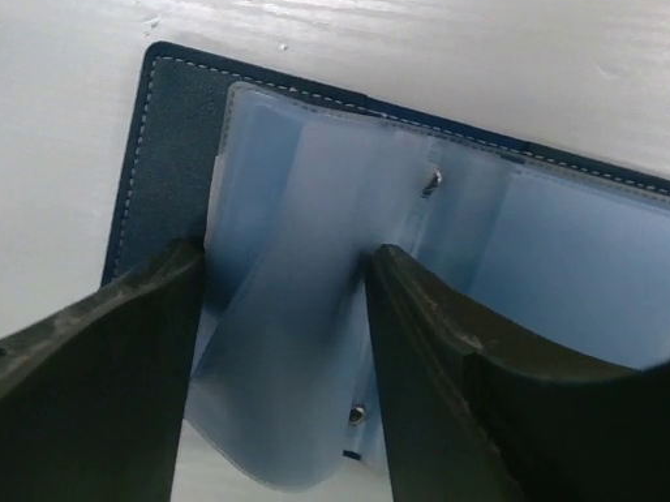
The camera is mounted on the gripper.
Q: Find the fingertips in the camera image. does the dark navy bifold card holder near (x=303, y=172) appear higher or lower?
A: higher
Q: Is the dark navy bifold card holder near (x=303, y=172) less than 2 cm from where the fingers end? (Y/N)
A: N
